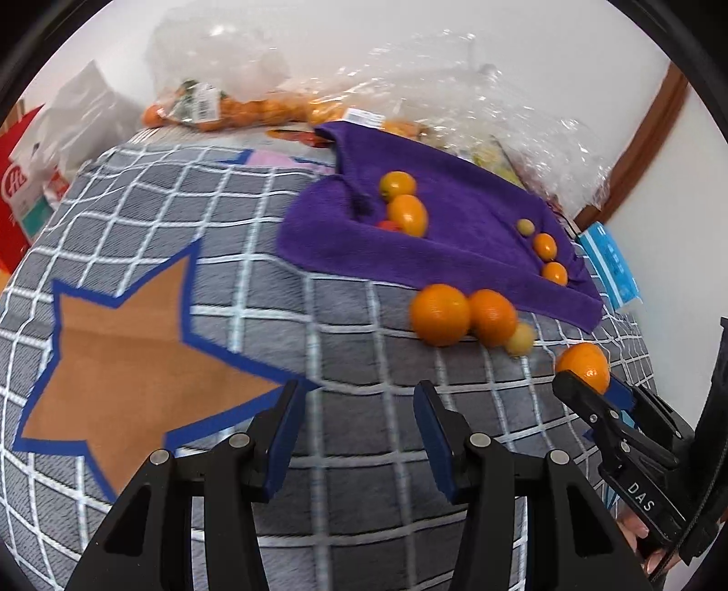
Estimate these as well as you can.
Tell me the distance from the camera to the blanket at <136, 327>.
(1) 24 cm
(2) 12 cm
=> 2
Work out how far the blanket at <136, 327> is from the spot at pixel <138, 282>.
(1) 3 cm
(2) 2 cm
(3) 1 cm
=> 1
What's the camera depth reading for the spot at pixel <144, 254>?
(1) 4 cm
(2) 15 cm
(3) 8 cm
=> 2
I want to know how far the spot at pixel <539, 281> is from the spot at pixel <144, 254>.
(1) 65 cm
(2) 31 cm
(3) 15 cm
(4) 135 cm
=> 2
What distance is there between the spot at pixel <344, 245> and the spot at pixel <424, 188>?
(1) 12 cm
(2) 18 cm
(3) 25 cm
(4) 36 cm
=> 2
Out of the spot at pixel <275, 146> and the spot at pixel <138, 282>, which one is the farther away?
(1) the spot at pixel <275, 146>
(2) the spot at pixel <138, 282>
=> 1
Can you measure the spot at pixel <275, 146> to the spot at pixel <399, 337>?
(1) 12 cm
(2) 25 cm
(3) 53 cm
(4) 111 cm
=> 2
